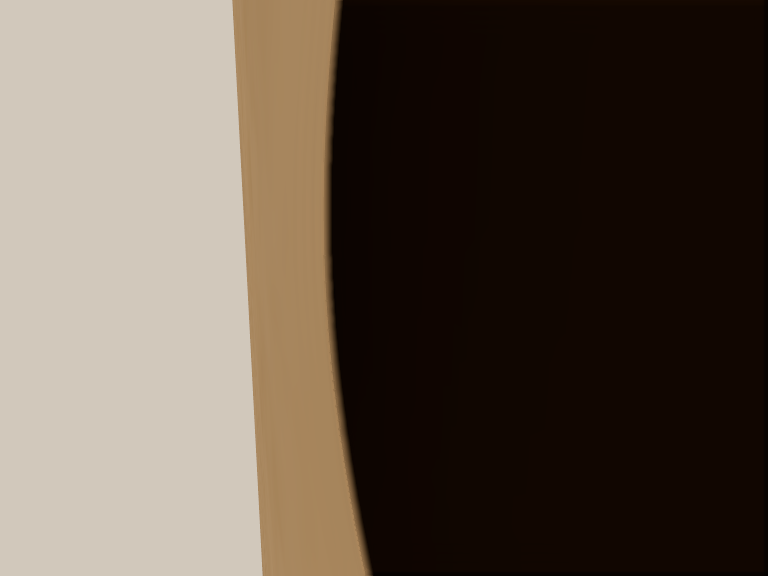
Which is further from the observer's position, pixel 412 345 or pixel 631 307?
pixel 412 345

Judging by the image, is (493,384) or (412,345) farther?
(412,345)

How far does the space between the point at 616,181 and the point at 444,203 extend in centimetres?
4.9

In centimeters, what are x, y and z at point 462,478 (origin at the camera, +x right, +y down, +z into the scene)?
(2.2, 5.4, 9.5)

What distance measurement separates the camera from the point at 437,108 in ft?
0.320

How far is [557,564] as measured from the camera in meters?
0.066

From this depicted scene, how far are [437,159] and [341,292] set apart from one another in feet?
0.395

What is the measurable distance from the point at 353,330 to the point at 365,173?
83mm

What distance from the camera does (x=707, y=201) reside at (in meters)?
0.042

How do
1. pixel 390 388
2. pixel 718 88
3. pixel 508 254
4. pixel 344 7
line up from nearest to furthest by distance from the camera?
pixel 718 88 < pixel 508 254 < pixel 390 388 < pixel 344 7

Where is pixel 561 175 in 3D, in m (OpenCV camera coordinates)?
(0.032, -0.021, 0.061)

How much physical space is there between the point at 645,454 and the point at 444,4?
0.371ft

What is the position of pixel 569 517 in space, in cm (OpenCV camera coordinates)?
(3.5, 4.3, 6.3)

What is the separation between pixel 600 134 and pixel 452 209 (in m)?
0.042

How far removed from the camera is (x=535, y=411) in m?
0.070

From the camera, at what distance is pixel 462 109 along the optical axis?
3.42 inches

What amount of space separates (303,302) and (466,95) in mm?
81

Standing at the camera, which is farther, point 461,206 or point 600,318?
point 461,206

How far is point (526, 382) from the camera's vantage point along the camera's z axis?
7.1cm

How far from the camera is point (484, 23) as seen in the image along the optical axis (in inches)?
3.06

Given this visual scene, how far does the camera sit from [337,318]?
216 millimetres

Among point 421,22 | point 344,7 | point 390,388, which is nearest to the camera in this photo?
point 421,22

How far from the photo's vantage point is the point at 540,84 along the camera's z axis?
0.211 ft
